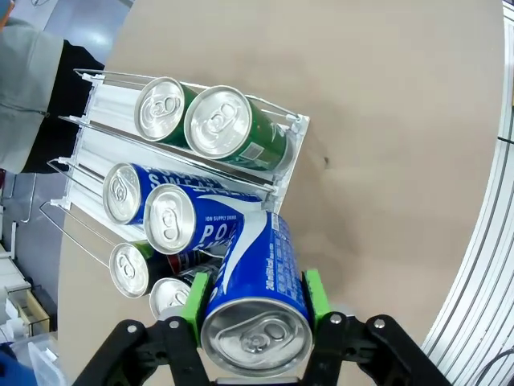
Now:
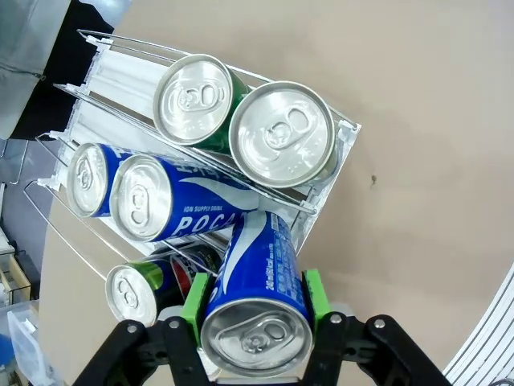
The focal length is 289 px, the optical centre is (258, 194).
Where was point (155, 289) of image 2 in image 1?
[146, 259]
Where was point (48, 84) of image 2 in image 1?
[54, 117]
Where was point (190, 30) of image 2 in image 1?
[167, 59]
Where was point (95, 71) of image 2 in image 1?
[93, 103]
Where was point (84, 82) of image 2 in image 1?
[84, 113]
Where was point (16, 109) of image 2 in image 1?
[26, 144]
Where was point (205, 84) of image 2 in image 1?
[167, 97]
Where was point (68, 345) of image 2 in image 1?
[86, 352]
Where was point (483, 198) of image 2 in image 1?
[433, 162]
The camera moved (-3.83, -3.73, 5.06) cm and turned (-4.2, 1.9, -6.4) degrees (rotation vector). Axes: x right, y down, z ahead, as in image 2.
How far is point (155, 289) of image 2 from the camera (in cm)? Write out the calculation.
Same point in image 1: (146, 259)
Lens distortion: too large to triangulate
Estimated depth ≈ 18.3 cm
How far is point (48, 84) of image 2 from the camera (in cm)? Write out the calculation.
Same point in image 1: (54, 117)
Lens distortion: too large to triangulate
Estimated depth ≈ 41.5 cm
